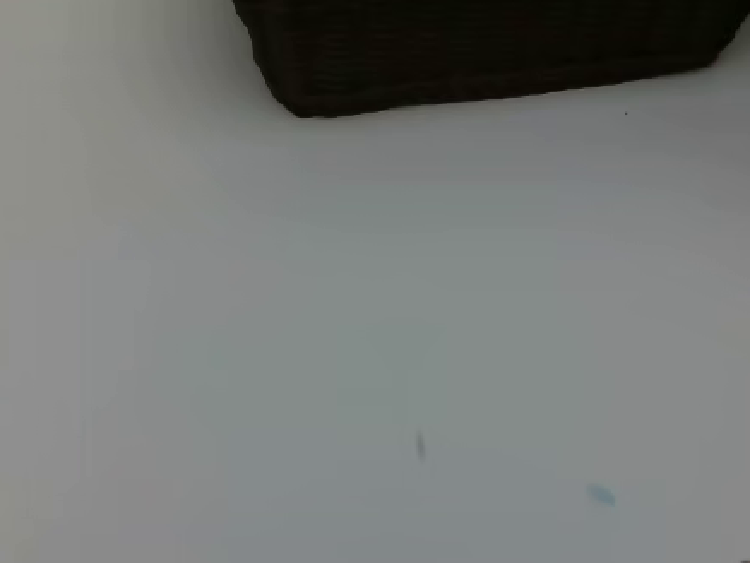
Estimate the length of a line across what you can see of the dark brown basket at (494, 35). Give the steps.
Real size: about 21.7 cm
Edges: (244, 24), (740, 24)
Size in pixels = 740 - 244 = 496 px
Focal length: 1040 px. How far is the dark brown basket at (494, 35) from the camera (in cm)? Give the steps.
Distance from the camera = focal length * real size / size in pixels = 1040 * 21.7 / 496 = 45.5 cm
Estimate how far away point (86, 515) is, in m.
0.372
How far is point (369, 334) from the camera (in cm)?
41.7
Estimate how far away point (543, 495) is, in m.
0.376
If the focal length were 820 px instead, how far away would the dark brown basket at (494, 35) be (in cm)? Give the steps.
Distance from the camera = focal length * real size / size in pixels = 820 * 21.7 / 496 = 35.9 cm
